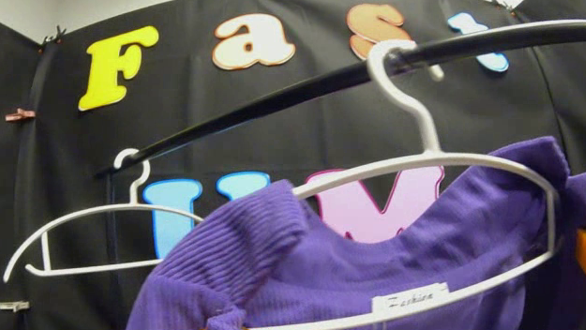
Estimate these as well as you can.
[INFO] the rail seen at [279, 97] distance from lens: 0.243 m.
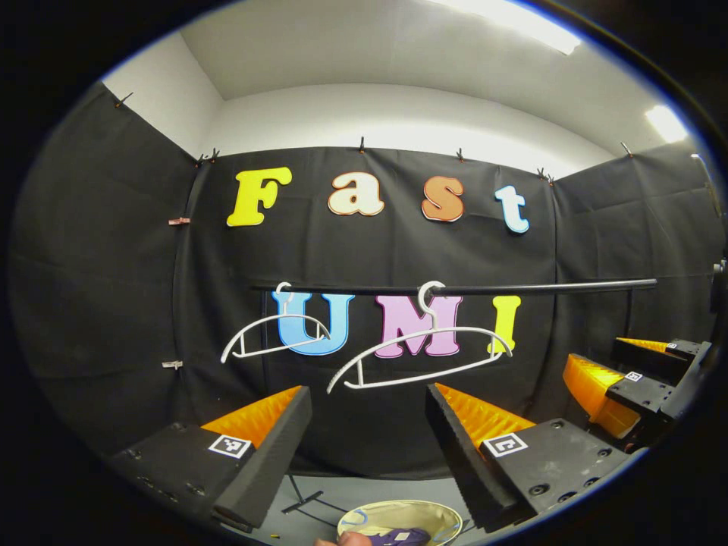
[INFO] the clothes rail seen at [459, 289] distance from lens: 0.383 m.
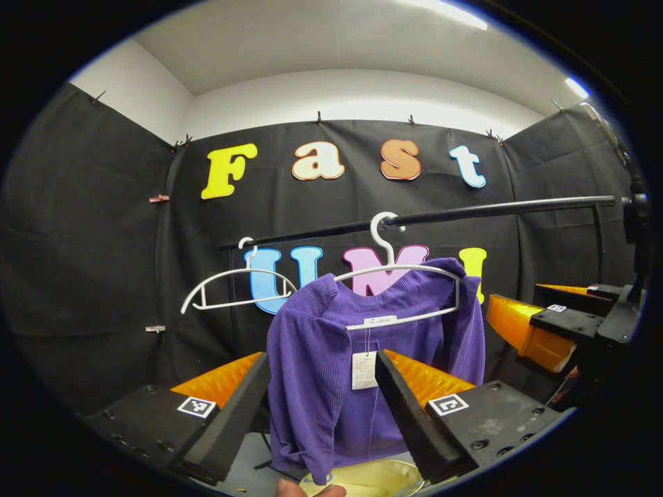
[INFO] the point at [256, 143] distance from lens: 0.994 m.
